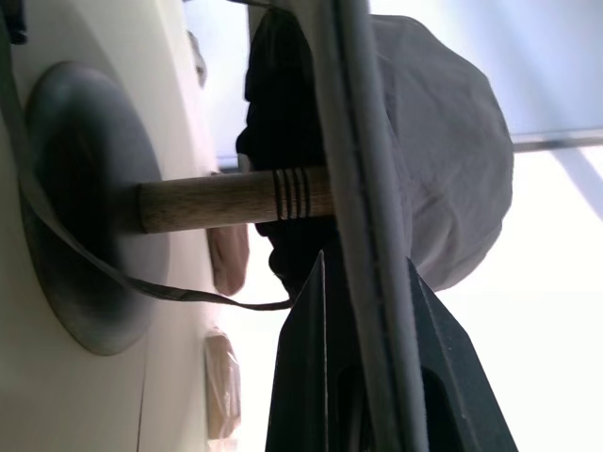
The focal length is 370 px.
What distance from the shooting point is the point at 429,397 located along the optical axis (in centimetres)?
5.8

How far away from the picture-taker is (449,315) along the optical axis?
0.227 ft

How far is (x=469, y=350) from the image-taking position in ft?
0.210

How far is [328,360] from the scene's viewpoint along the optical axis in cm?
6.3

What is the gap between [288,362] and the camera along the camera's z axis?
0.062 meters

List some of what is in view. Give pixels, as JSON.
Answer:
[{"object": "stand", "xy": [217, 198]}]

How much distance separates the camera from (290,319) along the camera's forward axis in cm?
6.9

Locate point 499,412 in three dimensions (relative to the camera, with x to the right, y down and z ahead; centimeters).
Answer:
(3.1, 2.9, 5.6)

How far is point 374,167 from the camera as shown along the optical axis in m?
0.056

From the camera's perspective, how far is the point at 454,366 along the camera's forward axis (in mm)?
61
